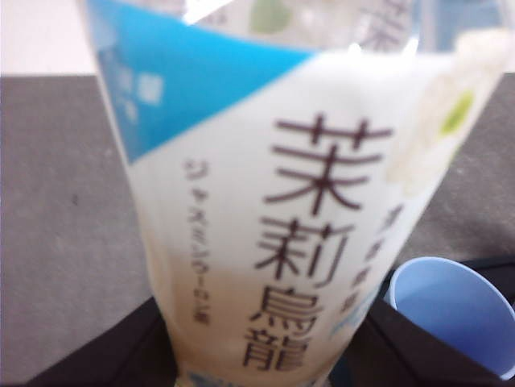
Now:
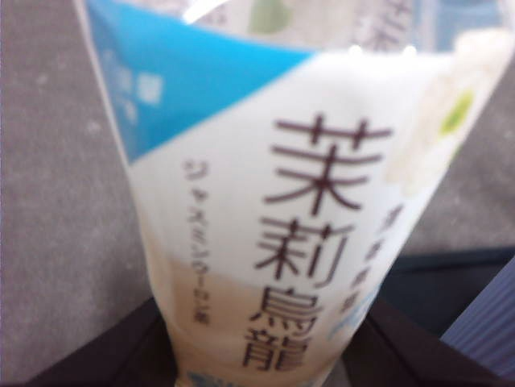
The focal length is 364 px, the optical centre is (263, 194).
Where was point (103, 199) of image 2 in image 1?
hidden
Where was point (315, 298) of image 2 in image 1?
moved
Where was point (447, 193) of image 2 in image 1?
hidden
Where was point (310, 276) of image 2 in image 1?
moved
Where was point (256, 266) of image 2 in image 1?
moved
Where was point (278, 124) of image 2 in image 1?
moved
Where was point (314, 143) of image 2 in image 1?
moved
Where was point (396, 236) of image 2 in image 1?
on the gripper
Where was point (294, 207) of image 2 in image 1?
moved
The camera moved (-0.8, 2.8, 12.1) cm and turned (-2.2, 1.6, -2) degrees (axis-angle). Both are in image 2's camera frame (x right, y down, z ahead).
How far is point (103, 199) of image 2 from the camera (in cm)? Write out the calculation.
In image 1: hidden, so can't triangulate
Estimated depth ≈ 25.1 cm
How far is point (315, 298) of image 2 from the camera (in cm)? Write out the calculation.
In image 1: it moved, so can't triangulate
Estimated depth ≈ 6.4 cm
